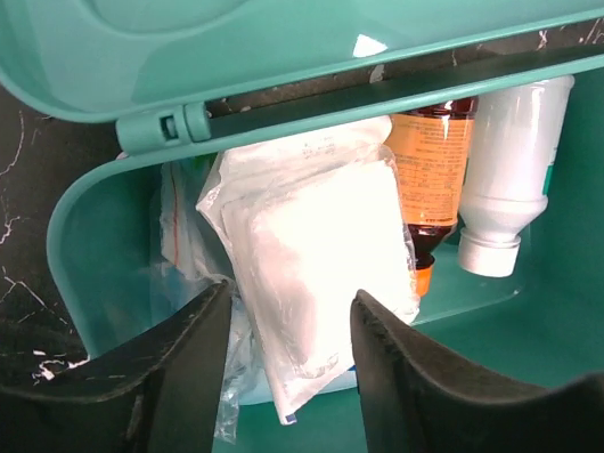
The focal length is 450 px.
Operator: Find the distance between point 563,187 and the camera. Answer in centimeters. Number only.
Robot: 22.7
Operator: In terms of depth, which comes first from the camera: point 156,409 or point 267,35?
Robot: point 156,409
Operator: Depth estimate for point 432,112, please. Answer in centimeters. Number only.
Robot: 19.1
